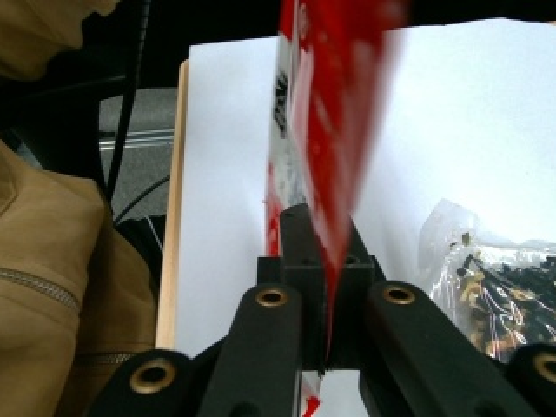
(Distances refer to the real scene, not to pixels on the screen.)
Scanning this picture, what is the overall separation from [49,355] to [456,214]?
0.919 ft

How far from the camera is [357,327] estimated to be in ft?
0.268

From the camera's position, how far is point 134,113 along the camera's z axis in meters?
1.433

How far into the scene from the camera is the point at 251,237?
0.283 m

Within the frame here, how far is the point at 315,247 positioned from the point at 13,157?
0.296 m

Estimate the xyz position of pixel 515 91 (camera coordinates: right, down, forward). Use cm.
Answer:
(24.2, -12.0, 38.2)

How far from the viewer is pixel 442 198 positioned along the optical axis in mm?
298

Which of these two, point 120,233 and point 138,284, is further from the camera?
point 120,233

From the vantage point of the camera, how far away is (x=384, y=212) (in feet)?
0.955

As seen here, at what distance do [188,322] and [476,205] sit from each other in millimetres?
231

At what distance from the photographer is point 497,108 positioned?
366 millimetres

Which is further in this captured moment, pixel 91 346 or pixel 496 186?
pixel 496 186

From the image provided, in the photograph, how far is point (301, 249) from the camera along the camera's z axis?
8.6 centimetres

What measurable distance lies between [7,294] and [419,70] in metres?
0.414

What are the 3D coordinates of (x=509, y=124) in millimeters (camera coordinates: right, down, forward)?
(217, -79, 350)

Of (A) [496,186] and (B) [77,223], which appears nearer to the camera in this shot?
(B) [77,223]

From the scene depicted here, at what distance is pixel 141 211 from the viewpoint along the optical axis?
1151mm

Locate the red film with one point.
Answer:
(320,105)
